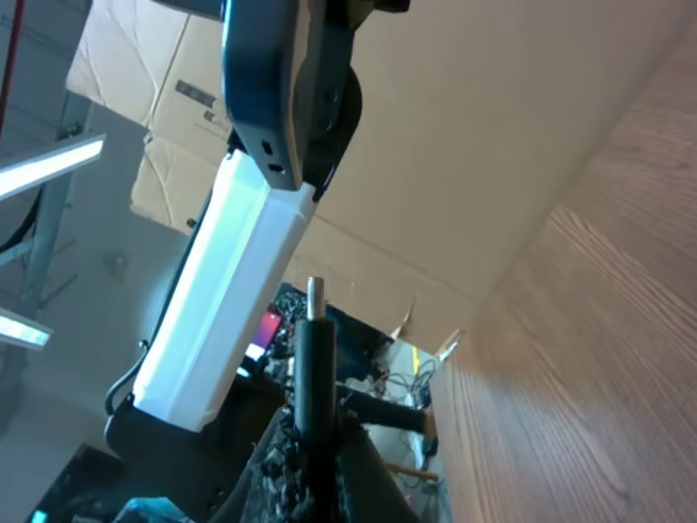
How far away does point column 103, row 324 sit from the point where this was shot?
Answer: Somewhere near 447.4 cm.
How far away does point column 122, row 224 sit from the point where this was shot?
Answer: Somewhere near 416.0 cm.
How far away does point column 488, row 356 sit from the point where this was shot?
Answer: Somewhere near 80.3 cm.
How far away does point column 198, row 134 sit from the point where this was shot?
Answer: Somewhere near 81.9 cm.
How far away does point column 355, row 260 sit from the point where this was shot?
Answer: Somewhere near 89.3 cm.
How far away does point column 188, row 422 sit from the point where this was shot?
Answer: Somewhere near 28.9 cm.
